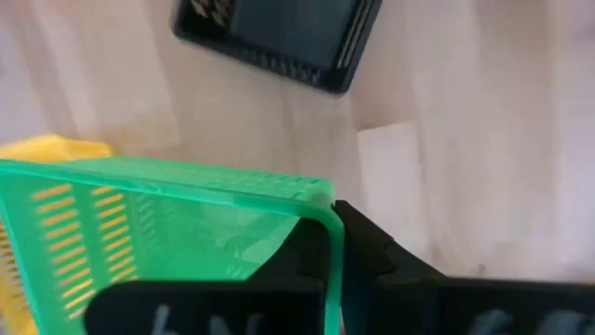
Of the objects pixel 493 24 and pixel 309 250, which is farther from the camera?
pixel 493 24

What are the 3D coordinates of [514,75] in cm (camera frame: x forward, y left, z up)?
(21.7, -15.8, 6.6)

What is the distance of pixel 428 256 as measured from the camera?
0.257m

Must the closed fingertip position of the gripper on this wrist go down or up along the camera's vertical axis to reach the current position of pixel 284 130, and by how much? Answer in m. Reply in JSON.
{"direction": "up", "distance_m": 0.047}

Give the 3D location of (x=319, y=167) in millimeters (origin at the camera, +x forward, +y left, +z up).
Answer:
(250, -17, -1)

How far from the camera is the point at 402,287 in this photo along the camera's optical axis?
5.0cm

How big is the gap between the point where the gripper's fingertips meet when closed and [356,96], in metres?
0.148

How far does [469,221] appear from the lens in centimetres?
24.6

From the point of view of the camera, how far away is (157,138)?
262 mm

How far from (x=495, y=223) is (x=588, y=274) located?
0.086m

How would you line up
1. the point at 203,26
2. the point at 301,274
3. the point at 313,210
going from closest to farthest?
the point at 301,274 < the point at 313,210 < the point at 203,26

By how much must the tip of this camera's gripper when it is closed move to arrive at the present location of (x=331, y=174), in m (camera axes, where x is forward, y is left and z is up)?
(0.141, -0.017, 0.011)

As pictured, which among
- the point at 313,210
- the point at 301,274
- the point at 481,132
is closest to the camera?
the point at 301,274

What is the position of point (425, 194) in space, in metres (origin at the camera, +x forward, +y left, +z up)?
(0.245, -0.104, -0.023)

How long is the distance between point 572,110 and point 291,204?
0.810 ft

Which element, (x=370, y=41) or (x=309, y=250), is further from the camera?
(x=370, y=41)

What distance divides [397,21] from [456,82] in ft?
0.206

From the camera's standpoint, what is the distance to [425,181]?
0.796 ft

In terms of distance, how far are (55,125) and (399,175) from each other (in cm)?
30.8

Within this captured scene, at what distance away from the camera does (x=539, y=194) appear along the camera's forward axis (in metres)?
0.234

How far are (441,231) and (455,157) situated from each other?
0.063m

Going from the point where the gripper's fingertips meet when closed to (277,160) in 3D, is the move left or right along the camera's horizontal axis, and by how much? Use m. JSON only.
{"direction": "left", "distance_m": 0.028}

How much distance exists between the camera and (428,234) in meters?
0.253

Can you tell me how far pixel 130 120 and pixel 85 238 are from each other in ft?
0.404

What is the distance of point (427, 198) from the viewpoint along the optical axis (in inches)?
9.67

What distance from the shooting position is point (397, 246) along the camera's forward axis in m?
0.071

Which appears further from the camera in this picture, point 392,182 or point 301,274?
point 392,182
